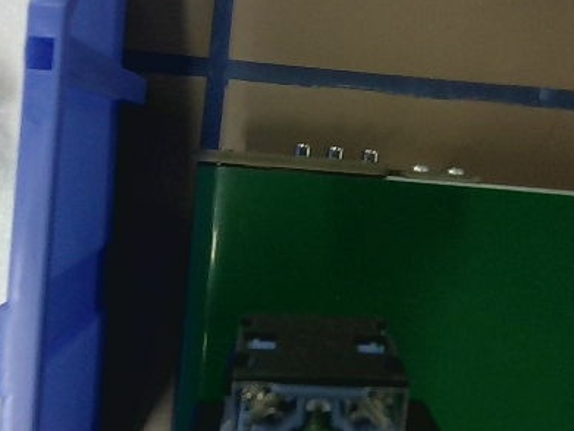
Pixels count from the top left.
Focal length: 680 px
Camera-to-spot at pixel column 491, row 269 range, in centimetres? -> 28.2
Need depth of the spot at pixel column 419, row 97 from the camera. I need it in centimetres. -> 34.6
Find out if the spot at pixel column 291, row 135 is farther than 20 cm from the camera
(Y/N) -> Y
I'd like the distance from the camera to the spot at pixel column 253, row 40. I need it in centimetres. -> 34.2
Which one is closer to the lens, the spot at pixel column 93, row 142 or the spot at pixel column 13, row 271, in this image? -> spot at pixel column 13, row 271
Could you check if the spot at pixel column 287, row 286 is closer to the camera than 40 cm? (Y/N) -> Y
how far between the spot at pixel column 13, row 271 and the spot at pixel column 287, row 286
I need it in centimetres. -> 11.1
